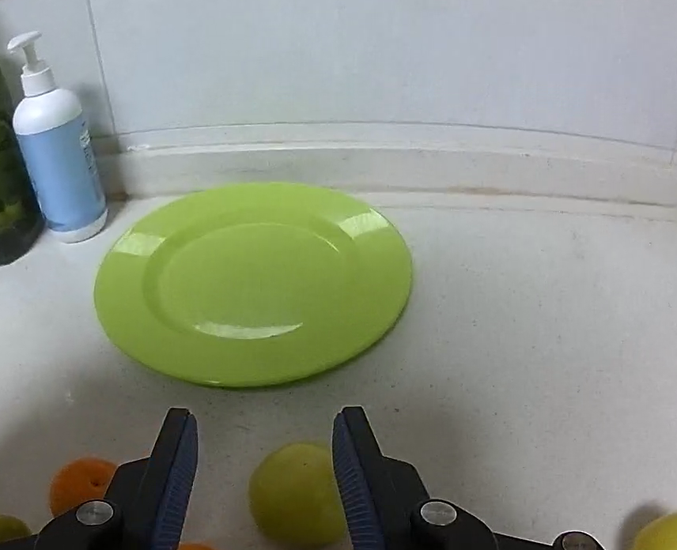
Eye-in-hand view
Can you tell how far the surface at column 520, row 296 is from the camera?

Around 34.4 centimeters

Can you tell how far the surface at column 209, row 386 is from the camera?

Around 27.2 centimeters

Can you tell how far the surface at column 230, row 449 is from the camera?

Around 24.1 centimeters

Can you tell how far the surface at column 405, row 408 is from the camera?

Around 26.6 centimeters

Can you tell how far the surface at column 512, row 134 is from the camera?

Around 43.7 centimeters

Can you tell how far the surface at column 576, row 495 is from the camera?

Around 22.1 centimeters

